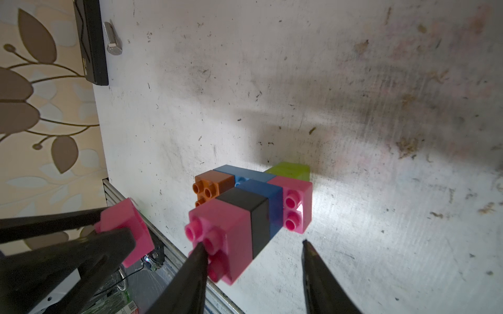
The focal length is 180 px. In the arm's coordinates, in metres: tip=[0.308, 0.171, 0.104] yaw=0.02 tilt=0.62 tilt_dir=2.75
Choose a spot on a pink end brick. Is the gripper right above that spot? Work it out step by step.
Pink end brick: pixel (297, 189)
Where the gripper would land: (291, 211)
Gap right in the picture: about 0.001 m
Gap up in the picture: about 0.015 m
Picture right, in the arm's axes = (cos(yaw), sin(yaw)) = (cos(0.02), sin(0.02)) = (1.000, 0.020)
Picture up, in the arm's axes = (-sin(yaw), cos(yaw)) = (-0.020, 1.000)
Move = gap right * picture right + gap up * picture up = 0.001 * (1.000, 0.020) + 0.015 * (-0.020, 1.000) = (0.001, 0.015) m
Goal = tip + move = (0.308, 0.171) + (0.001, 0.015) = (0.309, 0.186) m
Distance to move = sqrt(0.001^2 + 0.015^2) = 0.015 m
Lined up (within 0.02 m)? 0.015 < 0.02, so yes
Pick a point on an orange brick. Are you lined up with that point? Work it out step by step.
Orange brick: pixel (213, 182)
Where the gripper would land: (291, 211)
Gap right in the picture: about -0.067 m
Gap up in the picture: about 0.011 m
Picture right, in the arm's axes = (cos(yaw), sin(yaw)) = (cos(0.02), sin(0.02)) = (1.000, 0.020)
Picture up, in the arm's axes = (-sin(yaw), cos(yaw)) = (-0.020, 1.000)
Move = gap right * picture right + gap up * picture up = -0.067 * (1.000, 0.020) + 0.011 * (-0.020, 1.000) = (-0.067, 0.010) m
Goal = tip + move = (0.308, 0.171) + (-0.067, 0.010) = (0.241, 0.181) m
Distance to move = sqrt((-0.067)^2 + 0.010^2) = 0.068 m
Lined up (within 0.02 m)? 0.068 >= 0.02, so no
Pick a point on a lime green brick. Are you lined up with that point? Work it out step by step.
Lime green brick: pixel (285, 169)
Where the gripper would land: (291, 211)
Gap right in the picture: about -0.023 m
Gap up in the picture: about 0.017 m
Picture right, in the arm's axes = (cos(yaw), sin(yaw)) = (cos(0.02), sin(0.02)) = (1.000, 0.020)
Picture up, in the arm's axes = (-sin(yaw), cos(yaw)) = (-0.020, 1.000)
Move = gap right * picture right + gap up * picture up = -0.023 * (1.000, 0.020) + 0.017 * (-0.020, 1.000) = (-0.023, 0.017) m
Goal = tip + move = (0.308, 0.171) + (-0.023, 0.017) = (0.285, 0.188) m
Distance to move = sqrt((-0.023)^2 + 0.017^2) = 0.029 m
Lined up (within 0.02 m)? 0.029 >= 0.02, so no
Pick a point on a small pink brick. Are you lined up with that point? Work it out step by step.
Small pink brick: pixel (119, 216)
Where the gripper would land: (291, 211)
Gap right in the picture: about -0.112 m
Gap up in the picture: about -0.007 m
Picture right, in the arm's axes = (cos(yaw), sin(yaw)) = (cos(0.02), sin(0.02)) = (1.000, 0.020)
Picture up, in the arm's axes = (-sin(yaw), cos(yaw)) = (-0.020, 1.000)
Move = gap right * picture right + gap up * picture up = -0.112 * (1.000, 0.020) + (-0.007) * (-0.020, 1.000) = (-0.112, -0.009) m
Goal = tip + move = (0.308, 0.171) + (-0.112, -0.009) = (0.196, 0.162) m
Distance to move = sqrt((-0.112)^2 + (-0.009)^2) = 0.112 m
Lined up (within 0.02 m)? 0.112 >= 0.02, so no
